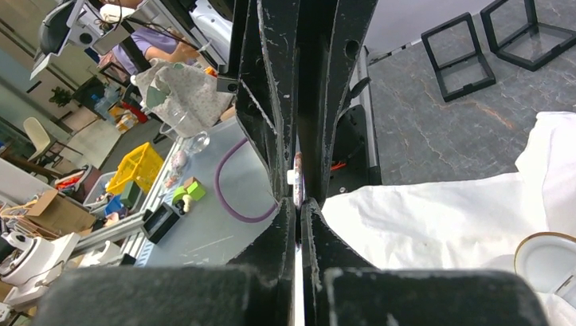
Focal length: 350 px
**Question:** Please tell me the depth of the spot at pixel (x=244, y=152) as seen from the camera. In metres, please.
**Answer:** Approx. 0.722 metres.

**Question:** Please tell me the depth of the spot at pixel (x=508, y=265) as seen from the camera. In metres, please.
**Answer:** Approx. 0.292 metres.

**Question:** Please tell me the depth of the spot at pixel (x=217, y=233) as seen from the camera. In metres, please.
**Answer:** Approx. 0.585 metres.

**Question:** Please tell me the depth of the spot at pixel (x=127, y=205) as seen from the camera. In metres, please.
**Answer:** Approx. 2.534 metres.

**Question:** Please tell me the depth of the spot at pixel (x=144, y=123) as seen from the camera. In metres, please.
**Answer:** Approx. 4.142 metres.

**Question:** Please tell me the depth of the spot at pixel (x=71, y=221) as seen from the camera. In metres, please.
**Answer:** Approx. 2.702 metres.

